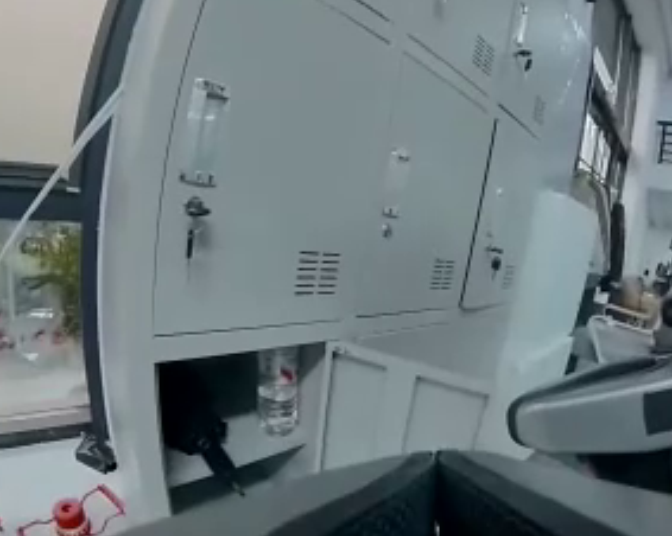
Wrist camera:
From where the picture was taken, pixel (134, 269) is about 366 mm away.
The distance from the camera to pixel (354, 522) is 71 mm.
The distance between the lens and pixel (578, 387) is 136 mm.
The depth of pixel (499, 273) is 828 mm.
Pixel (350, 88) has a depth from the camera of 470 mm.
